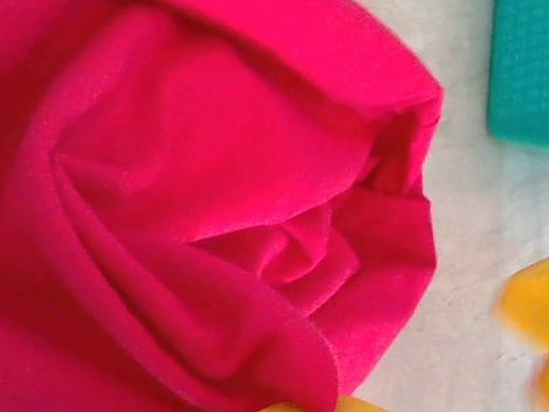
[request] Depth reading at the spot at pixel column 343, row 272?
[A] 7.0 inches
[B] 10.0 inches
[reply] [B]
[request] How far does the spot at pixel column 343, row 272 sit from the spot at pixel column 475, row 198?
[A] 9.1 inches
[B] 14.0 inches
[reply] [A]
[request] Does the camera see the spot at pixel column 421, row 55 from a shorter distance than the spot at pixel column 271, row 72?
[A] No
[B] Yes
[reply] [A]
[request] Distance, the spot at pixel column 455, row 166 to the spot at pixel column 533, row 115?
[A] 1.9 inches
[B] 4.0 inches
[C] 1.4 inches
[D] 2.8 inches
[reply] [D]
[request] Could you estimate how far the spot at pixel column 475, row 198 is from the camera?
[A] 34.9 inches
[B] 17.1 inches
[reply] [B]
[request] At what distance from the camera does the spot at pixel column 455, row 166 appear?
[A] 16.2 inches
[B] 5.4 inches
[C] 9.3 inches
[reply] [A]
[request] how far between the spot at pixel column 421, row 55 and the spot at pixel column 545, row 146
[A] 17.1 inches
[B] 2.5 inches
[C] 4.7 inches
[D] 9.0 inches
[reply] [C]
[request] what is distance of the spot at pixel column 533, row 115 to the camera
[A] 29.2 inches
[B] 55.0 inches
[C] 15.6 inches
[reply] [C]
